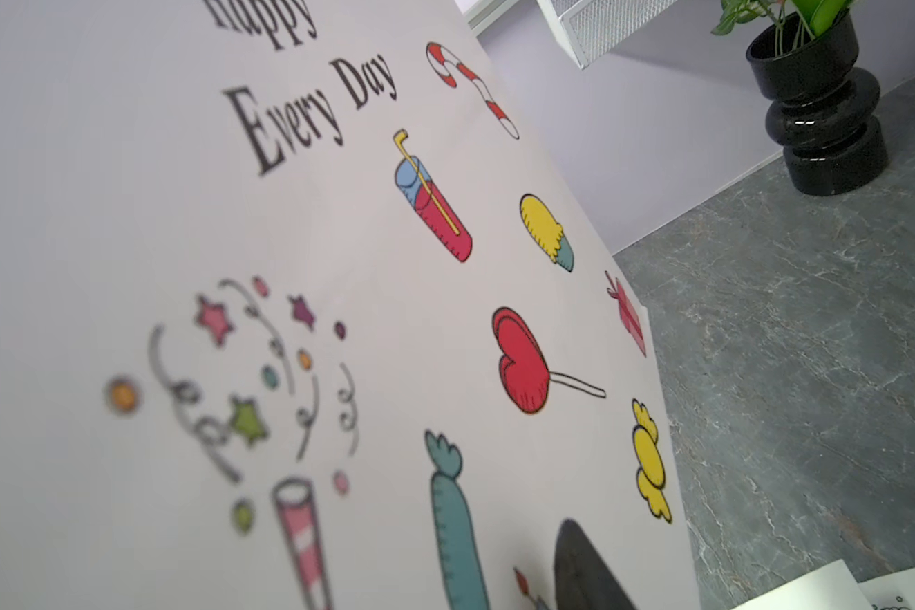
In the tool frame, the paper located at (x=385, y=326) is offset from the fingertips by one centimetre to the left, four centimetres up and two centimetres forward.
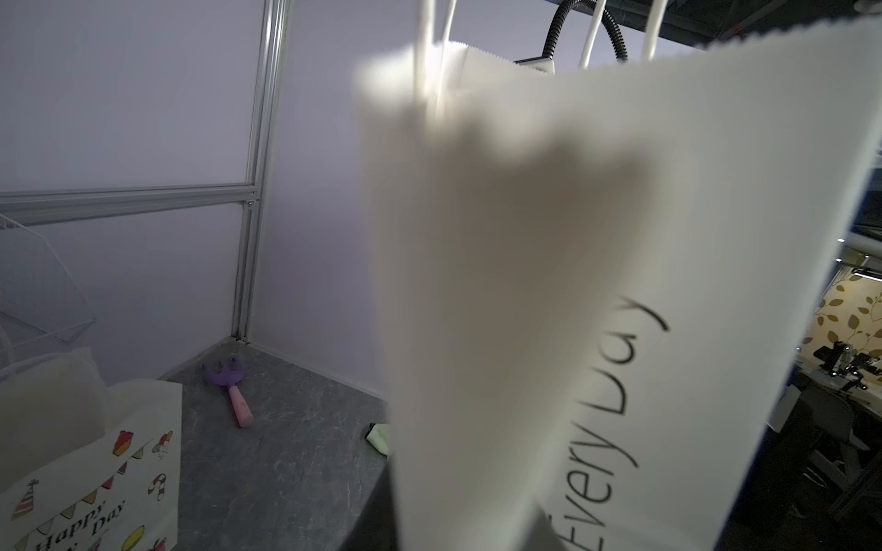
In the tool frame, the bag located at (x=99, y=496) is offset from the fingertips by thirty-five centimetres to the left, twenty-four centimetres down and twelve centimetres forward.
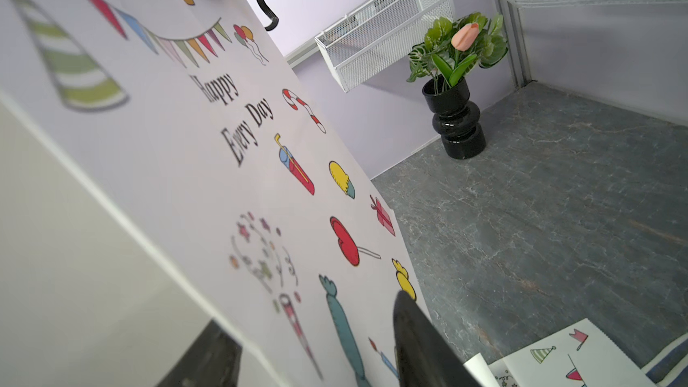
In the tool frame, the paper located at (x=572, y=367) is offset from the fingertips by thirty centimetres to the right, twenty-seven centimetres down and twelve centimetres forward.
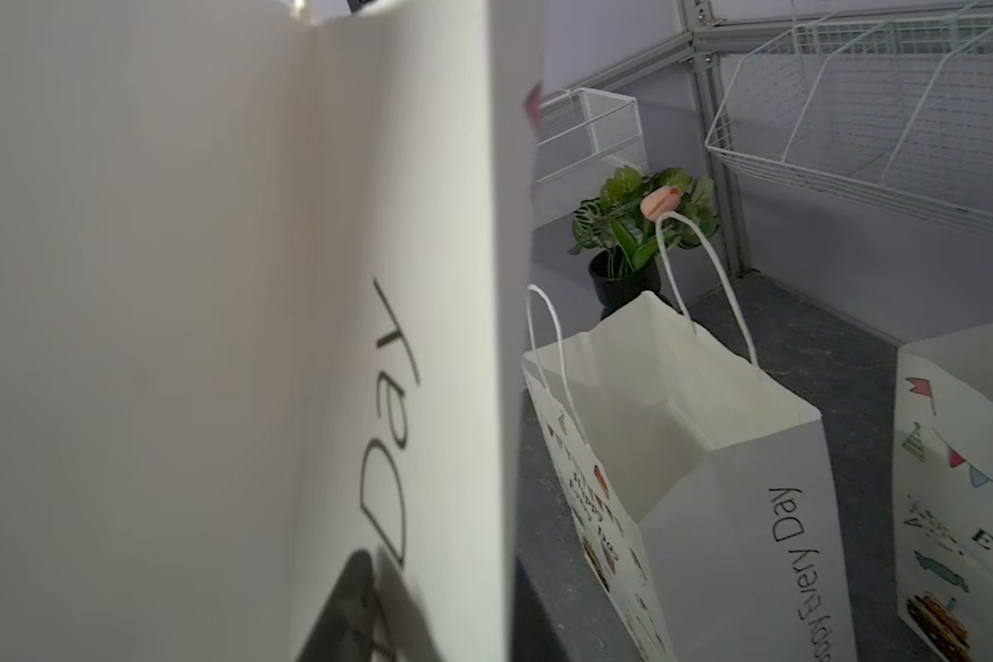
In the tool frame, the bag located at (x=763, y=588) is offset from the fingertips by twenty-three centimetres to the right, twenty-seven centimetres down and twenty centimetres forward.
